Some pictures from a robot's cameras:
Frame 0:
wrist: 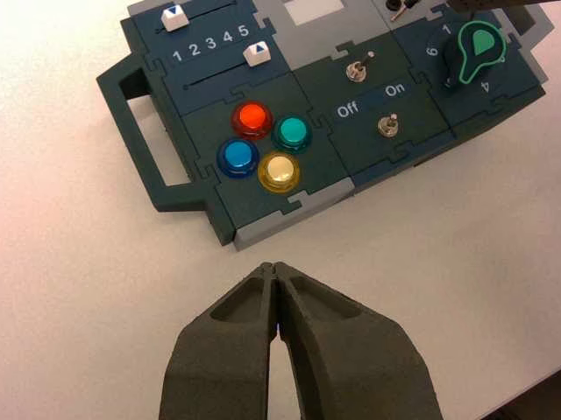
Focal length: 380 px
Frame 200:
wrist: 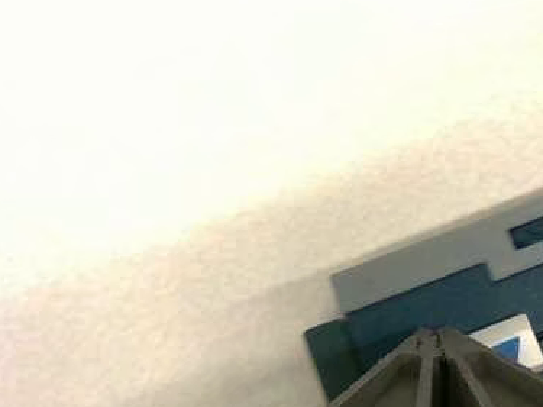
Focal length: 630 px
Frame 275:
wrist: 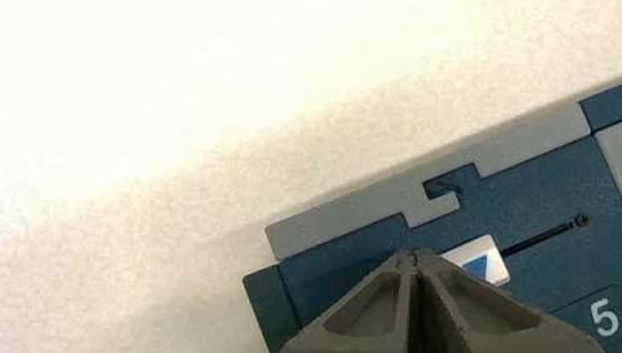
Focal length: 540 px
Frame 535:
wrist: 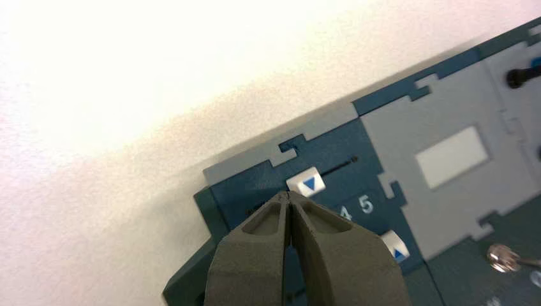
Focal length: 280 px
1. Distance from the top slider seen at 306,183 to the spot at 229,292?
Straight line: 9.7 centimeters.
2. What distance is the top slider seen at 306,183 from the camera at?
Roughly 15.9 centimeters from the viewpoint.
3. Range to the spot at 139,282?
I'd estimate 22.5 centimeters.
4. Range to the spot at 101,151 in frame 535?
Estimated at 22.7 centimeters.
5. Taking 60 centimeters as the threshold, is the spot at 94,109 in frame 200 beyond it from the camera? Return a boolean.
false
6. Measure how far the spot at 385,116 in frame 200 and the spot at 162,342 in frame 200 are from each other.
Roughly 12.0 centimeters.
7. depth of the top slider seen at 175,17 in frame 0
Close to 29.3 centimeters.
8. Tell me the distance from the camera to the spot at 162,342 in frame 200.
I'd estimate 23.9 centimeters.
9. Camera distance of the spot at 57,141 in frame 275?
Roughly 24.5 centimeters from the viewpoint.
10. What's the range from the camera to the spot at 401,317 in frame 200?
14.6 centimeters or so.
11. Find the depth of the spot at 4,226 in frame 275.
Looks like 24.1 centimeters.
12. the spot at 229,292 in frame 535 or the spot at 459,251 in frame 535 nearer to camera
The spot at 229,292 in frame 535, by the look of it.
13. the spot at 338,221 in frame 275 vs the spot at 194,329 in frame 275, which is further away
The farther one is the spot at 194,329 in frame 275.
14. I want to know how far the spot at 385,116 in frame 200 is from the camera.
Approximately 24.6 centimeters.
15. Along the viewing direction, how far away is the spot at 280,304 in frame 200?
It's 23.6 centimeters away.
